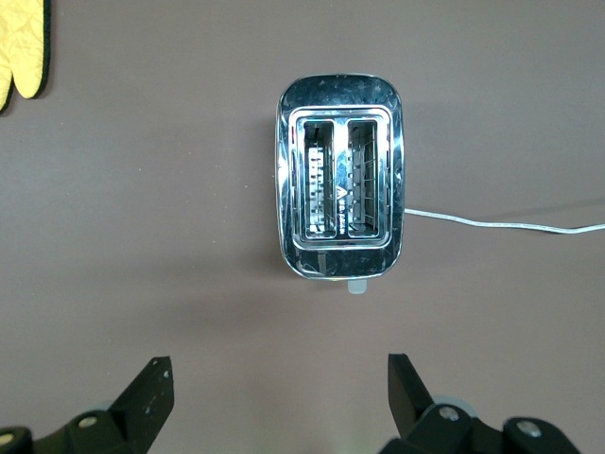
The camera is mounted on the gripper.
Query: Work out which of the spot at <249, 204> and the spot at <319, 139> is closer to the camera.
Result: the spot at <319, 139>
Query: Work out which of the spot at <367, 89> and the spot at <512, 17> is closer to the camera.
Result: the spot at <367, 89>
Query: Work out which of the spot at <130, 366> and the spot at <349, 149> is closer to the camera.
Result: the spot at <349, 149>
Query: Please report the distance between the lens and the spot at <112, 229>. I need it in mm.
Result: 625 mm
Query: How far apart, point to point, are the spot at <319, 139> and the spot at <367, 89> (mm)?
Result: 89 mm
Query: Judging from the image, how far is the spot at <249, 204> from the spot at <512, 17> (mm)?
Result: 530 mm
